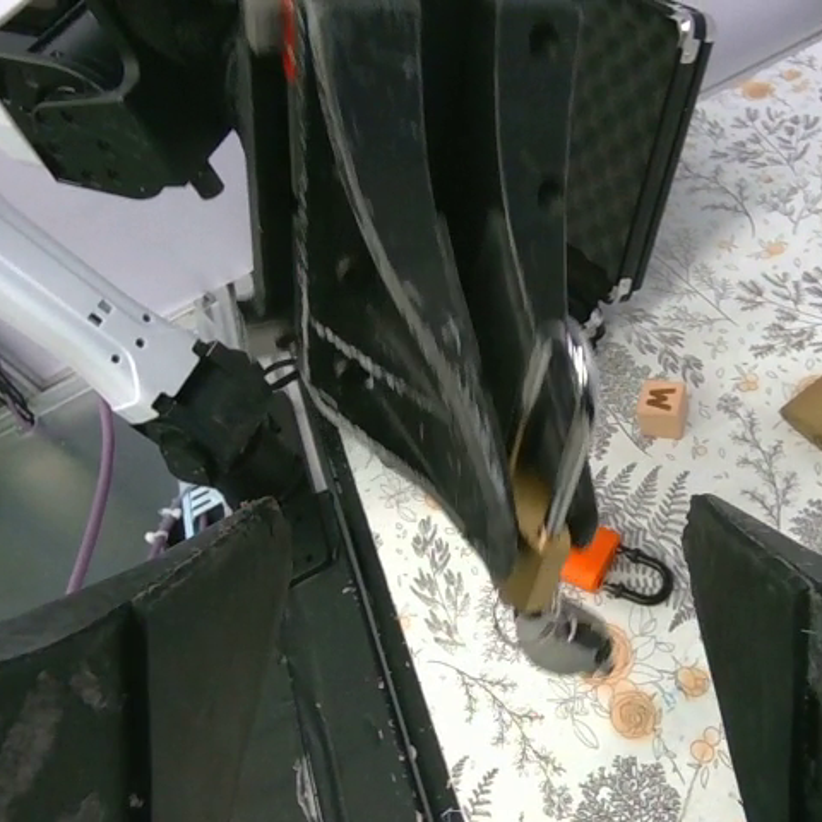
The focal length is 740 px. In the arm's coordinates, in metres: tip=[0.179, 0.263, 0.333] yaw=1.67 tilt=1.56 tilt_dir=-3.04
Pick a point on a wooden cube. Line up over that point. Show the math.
Wooden cube: at (661, 410)
Spot straight below the gripper: (506, 543)
Gap right in the image ~ 0.031 m
Gap up in the image ~ 0.251 m
Image right, in the arm's axes = (cos(yaw), sin(yaw)) = (cos(1.67), sin(1.67)) = (-0.099, 0.995)
Image up, in the arm's axes = (-sin(yaw), cos(yaw)) = (-0.995, -0.099)
Move = gap right * image right + gap up * image up = 0.031 * (-0.099, 0.995) + 0.251 * (-0.995, -0.099) = (-0.253, 0.006) m
Goal = tip + move = (0.179, 0.263) + (-0.253, 0.006) = (-0.074, 0.269) m
Length of the move = sqrt((-0.253)**2 + 0.006**2) = 0.253 m
Lined up before the move (within 0.02 m)? 0.253 >= 0.02, so no
